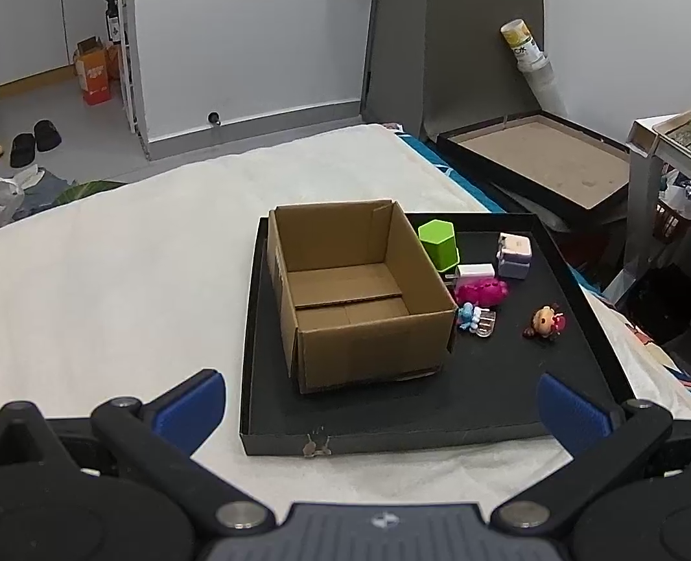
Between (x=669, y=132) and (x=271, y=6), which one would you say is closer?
(x=669, y=132)

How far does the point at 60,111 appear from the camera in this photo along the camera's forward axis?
75.10 inches

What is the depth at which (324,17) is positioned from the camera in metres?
1.606

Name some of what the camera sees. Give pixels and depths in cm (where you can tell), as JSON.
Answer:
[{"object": "clear clip", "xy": [485, 325]}, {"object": "small doll", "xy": [545, 322], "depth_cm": 52.4}, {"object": "black tray", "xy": [478, 403], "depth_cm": 47.8}, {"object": "green hexagonal cup", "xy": [438, 246]}, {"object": "floor", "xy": [102, 134], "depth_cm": 176.1}]

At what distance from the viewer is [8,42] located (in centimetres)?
188.5

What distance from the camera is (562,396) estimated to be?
0.112 metres

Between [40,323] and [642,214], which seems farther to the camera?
[642,214]

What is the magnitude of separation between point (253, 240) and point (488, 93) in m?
0.707

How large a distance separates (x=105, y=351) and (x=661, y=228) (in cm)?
88.1

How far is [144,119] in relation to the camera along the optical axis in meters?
1.566

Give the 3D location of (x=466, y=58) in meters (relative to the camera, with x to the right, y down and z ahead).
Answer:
(0.265, -0.495, 0.975)

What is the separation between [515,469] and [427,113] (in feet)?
2.581

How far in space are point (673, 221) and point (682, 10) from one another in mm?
483

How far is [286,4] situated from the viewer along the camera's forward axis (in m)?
1.506

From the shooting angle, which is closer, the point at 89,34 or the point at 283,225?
the point at 283,225

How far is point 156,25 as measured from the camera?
4.411ft

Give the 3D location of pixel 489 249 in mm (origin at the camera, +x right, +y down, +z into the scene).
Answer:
(200, -42, 656)

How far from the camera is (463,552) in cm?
5.3
